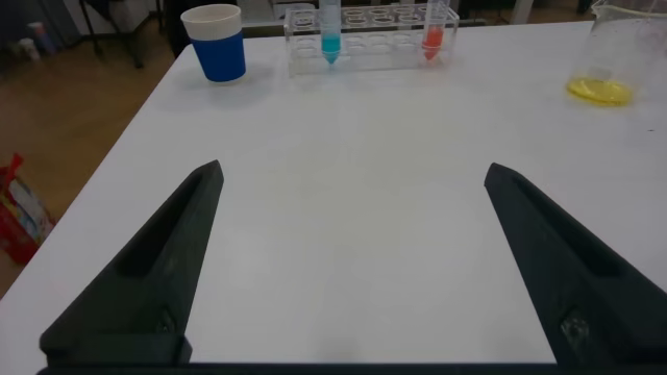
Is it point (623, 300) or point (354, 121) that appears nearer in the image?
point (623, 300)

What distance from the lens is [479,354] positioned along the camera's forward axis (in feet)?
0.695

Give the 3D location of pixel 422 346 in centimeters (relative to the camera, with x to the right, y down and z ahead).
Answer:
(6.2, 10.4, 21.7)

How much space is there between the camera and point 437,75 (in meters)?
0.484

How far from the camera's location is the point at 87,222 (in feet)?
0.999

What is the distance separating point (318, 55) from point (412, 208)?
0.302 meters

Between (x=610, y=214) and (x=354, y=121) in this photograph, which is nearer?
(x=610, y=214)

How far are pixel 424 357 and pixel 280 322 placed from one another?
0.097 meters

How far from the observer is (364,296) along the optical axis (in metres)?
0.244

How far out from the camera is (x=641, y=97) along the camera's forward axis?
1.390 feet

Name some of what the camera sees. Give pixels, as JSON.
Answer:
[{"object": "beaker", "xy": [608, 57]}]

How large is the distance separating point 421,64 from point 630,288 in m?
0.486

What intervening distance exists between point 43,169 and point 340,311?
1.863 m

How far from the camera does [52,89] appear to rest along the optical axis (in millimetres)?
2125

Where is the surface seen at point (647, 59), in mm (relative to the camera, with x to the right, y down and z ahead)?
(350, -138, 365)

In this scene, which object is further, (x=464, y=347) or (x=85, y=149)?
(x=85, y=149)

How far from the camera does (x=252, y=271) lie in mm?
262

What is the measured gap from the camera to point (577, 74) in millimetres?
414
